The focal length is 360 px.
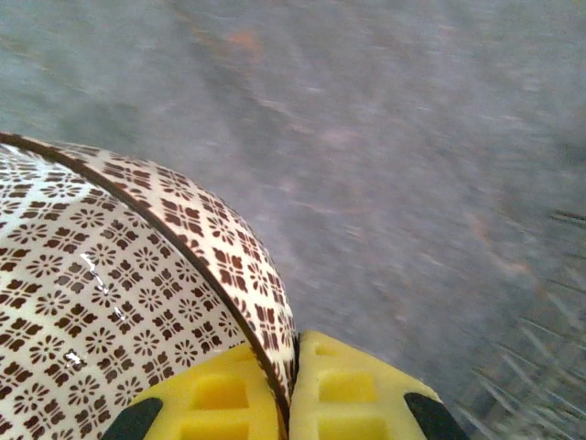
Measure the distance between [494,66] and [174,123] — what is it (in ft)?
0.791

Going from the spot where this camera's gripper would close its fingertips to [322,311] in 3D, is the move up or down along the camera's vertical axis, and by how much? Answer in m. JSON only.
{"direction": "down", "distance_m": 0.028}

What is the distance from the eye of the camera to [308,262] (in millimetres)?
235

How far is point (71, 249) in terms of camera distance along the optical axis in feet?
0.408

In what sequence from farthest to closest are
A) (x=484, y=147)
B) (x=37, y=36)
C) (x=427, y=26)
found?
(x=484, y=147)
(x=427, y=26)
(x=37, y=36)

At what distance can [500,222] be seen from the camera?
31.7cm

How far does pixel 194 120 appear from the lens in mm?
184

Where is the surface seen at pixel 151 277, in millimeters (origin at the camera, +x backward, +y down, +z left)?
(-130, 20, 50)

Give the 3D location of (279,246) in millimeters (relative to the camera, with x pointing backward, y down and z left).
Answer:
(-222, 16, 5)

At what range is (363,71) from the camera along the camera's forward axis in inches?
8.69

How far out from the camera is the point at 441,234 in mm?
286

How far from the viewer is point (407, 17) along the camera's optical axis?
22.6 centimetres

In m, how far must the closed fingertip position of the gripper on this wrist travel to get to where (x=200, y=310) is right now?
0.047

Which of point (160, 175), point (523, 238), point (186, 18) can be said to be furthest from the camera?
point (523, 238)

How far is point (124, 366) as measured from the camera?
0.131m

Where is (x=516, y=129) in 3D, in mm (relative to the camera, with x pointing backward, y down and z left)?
(-298, -76, -191)

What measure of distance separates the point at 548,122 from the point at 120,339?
36.7cm

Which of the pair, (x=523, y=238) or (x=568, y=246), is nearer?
(x=523, y=238)

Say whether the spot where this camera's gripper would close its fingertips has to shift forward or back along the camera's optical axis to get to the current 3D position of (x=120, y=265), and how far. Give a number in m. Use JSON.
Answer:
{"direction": "forward", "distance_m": 0.036}

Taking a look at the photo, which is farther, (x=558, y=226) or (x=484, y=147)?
(x=558, y=226)

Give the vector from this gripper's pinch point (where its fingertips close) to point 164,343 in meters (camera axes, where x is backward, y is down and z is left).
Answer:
(-0.037, 0.010, 0.046)

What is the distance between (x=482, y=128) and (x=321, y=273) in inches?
6.74

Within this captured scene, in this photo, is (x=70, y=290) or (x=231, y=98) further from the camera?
(x=231, y=98)

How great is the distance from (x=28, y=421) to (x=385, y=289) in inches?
8.71

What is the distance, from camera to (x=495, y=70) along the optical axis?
0.890ft

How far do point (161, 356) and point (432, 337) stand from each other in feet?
0.836

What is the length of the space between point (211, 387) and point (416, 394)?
0.125ft
